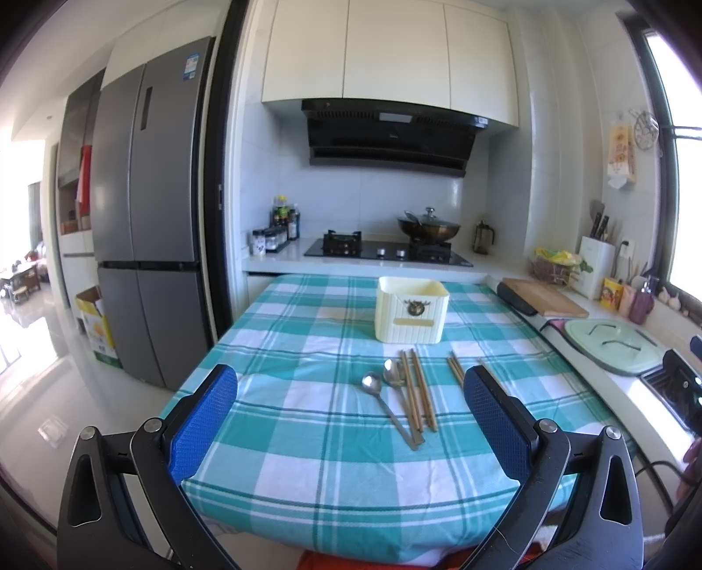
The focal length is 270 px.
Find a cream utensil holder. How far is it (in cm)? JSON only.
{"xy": [410, 307], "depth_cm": 59.1}
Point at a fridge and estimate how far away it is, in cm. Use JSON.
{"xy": [147, 123], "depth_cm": 79.9}
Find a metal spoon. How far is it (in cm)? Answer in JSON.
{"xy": [371, 382], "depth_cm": 46.1}
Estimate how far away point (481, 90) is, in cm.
92.7
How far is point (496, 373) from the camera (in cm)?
50.5
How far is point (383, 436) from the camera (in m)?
0.362
